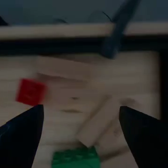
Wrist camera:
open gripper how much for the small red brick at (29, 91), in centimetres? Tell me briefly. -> 3.4 cm, roughly.
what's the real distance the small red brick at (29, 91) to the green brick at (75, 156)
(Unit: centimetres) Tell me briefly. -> Straight line: 10.5 cm.
